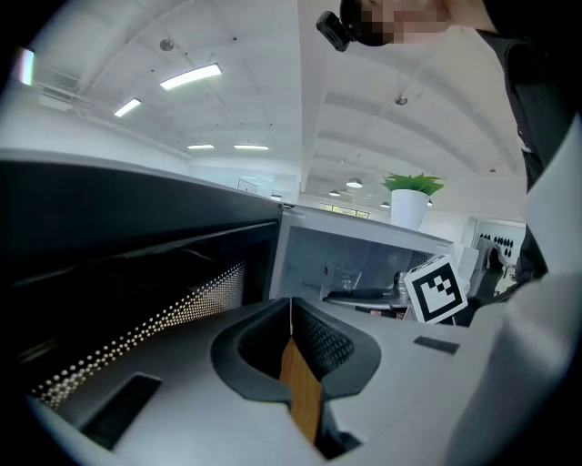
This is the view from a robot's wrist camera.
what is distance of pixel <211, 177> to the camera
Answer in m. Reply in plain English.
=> Looks like 5.53 m.
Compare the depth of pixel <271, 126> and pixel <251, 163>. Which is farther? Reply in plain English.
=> I think pixel <251, 163>.
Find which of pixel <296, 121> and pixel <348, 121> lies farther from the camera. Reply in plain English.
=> Pixel <296, 121> sits farther back.
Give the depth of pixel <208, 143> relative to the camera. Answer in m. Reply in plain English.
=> It's about 5.03 m away.
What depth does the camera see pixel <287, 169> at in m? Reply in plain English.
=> 5.87 m.
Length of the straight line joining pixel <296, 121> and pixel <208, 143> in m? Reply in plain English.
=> Close to 4.08 m.
